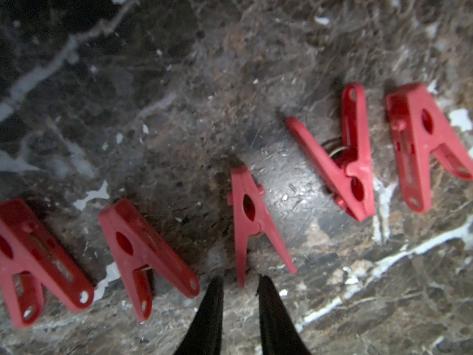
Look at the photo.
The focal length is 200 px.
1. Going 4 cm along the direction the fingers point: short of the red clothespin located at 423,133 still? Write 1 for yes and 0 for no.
0
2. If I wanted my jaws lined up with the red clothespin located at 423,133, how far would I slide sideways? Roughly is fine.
8 cm to the right
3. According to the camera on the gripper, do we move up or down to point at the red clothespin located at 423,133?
up
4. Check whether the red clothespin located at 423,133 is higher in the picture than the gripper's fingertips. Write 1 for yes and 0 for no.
1
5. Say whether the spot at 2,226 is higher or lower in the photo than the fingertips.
higher
